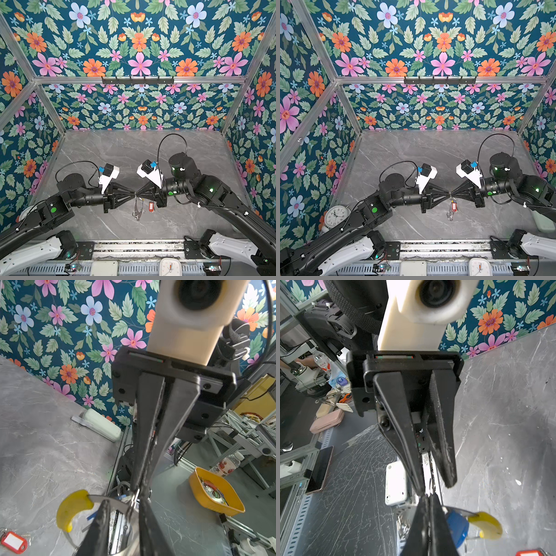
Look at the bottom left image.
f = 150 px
[request] The gripper must shift which way to line up with the red tag at pixel (13, 540), left or right? Answer in a sentence.
[reply] The red tag at pixel (13, 540) is positioned to the gripper's left.
[request] In the tool frame, what's the up-or-down component of the offset to the red tag at pixel (13, 540) from the tool axis, in cm? Answer in a sentence.
[reply] Aligning the fingers with the red tag at pixel (13, 540), as seen in the wrist camera, takes a vertical move of 23.7 cm down.
